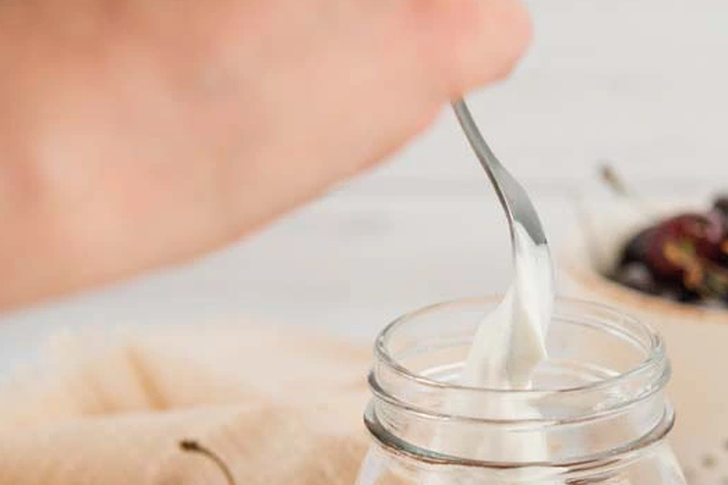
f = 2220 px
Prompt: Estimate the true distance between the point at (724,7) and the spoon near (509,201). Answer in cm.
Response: Around 40.4 centimeters

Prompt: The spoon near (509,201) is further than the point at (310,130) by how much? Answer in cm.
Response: Around 11.2 centimeters

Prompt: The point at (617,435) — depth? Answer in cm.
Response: Around 49.7 centimeters

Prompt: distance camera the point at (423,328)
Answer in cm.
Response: Around 52.9 centimeters

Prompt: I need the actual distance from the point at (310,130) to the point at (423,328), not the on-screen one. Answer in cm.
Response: Around 17.3 centimeters

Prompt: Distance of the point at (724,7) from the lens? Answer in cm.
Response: Around 85.4 centimeters

